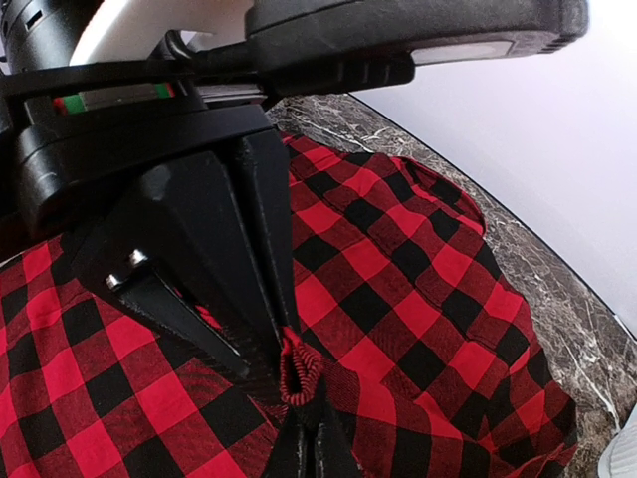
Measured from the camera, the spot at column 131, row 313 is 0.094 metres away.
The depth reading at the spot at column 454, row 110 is 0.475 metres.
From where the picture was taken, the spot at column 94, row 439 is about 0.208 metres away.
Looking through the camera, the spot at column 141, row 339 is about 0.275 metres away.
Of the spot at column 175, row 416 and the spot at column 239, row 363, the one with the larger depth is the spot at column 175, row 416.
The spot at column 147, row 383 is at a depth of 0.249 metres.
